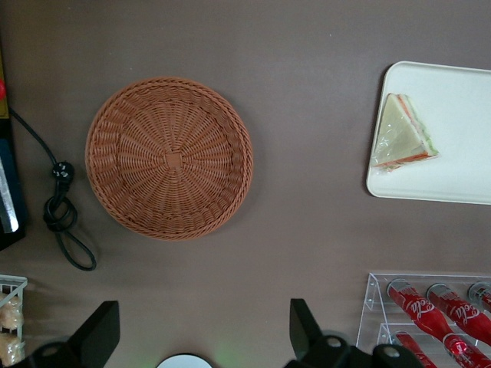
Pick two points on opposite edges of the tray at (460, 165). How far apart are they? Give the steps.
True size ≈ 26.9 cm
Edges: (428, 199), (437, 65)
Size in pixels = √((437 - 428)² + (199 - 65)²) = 134 px
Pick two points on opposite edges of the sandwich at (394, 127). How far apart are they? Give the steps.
True size ≈ 13.1 cm
Edges: (386, 101), (406, 162)
Size in pixels = √((406 - 386)² + (162 - 101)²) = 64 px
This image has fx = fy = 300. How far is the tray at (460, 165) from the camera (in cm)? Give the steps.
Depth = focal length · true size / size in pixels = 300 · 26.9 / 134 = 60.2 cm
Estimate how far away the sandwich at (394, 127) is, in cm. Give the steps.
Depth = focal length · true size / size in pixels = 300 · 13.1 / 64 = 61.4 cm
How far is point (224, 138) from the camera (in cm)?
56.4
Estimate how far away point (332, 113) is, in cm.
58.1
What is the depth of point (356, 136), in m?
0.593
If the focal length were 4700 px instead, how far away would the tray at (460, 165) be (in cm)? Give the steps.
Depth = focal length · true size / size in pixels = 4700 · 26.9 / 134 = 943.5 cm
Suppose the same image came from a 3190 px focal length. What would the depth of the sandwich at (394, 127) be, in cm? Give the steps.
Depth = focal length · true size / size in pixels = 3190 · 13.1 / 64 = 653.0 cm
